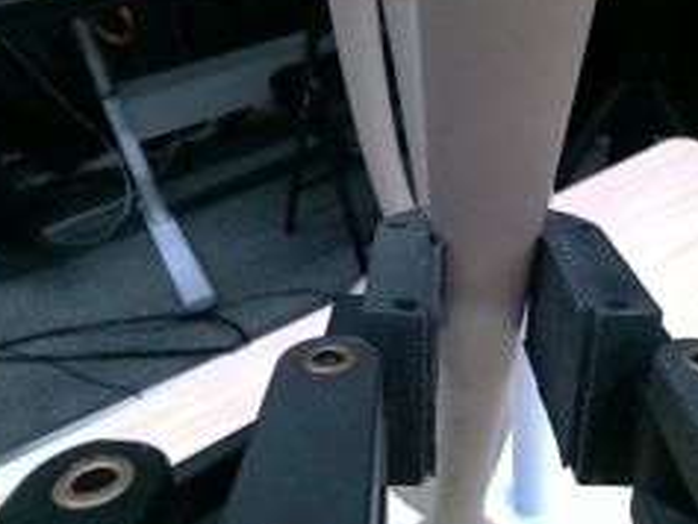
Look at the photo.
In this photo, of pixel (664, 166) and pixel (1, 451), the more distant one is pixel (1, 451).
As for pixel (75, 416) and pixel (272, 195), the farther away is pixel (272, 195).
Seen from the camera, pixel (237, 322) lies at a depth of 5 feet.
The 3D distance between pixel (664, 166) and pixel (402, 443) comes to 2 feet.
